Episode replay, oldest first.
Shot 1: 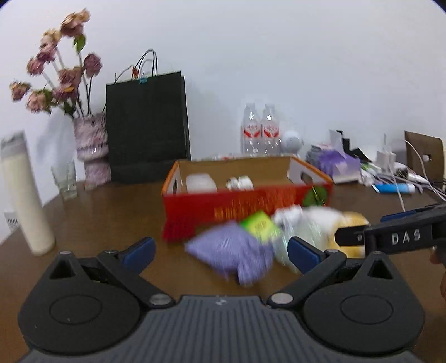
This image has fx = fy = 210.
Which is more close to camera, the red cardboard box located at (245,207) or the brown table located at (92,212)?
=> the red cardboard box
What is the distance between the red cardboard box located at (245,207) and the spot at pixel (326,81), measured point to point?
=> 62.0 centimeters
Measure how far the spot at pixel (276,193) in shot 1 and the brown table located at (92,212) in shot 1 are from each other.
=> 41.9 centimeters
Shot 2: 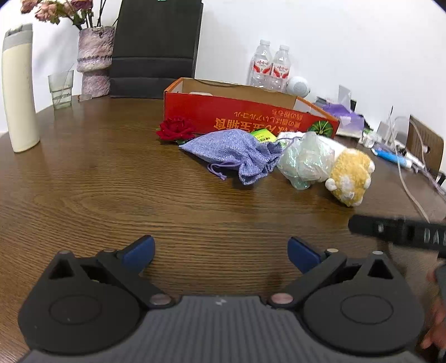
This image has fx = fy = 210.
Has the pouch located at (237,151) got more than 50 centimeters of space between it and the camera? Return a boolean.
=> false
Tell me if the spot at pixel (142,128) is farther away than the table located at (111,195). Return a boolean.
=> true
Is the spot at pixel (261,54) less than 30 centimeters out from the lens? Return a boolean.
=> false
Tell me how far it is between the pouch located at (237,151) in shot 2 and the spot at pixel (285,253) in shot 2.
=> 11.6 centimeters
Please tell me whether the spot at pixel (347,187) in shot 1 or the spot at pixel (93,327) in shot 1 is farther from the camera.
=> the spot at pixel (347,187) in shot 1
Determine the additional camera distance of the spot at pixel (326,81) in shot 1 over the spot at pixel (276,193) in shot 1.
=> 28.0 centimeters
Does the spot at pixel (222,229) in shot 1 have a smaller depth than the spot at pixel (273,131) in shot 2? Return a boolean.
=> true
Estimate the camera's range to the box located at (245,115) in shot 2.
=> 32.9 centimeters
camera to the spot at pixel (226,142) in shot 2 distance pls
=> 23.3 centimeters
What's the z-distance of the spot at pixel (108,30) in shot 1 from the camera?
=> 51.2 centimeters
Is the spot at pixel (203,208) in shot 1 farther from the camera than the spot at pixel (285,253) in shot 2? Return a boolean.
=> true
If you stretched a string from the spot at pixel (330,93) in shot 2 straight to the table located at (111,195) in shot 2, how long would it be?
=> 78.9 centimeters
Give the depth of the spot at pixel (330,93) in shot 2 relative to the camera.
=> 65.7 centimeters
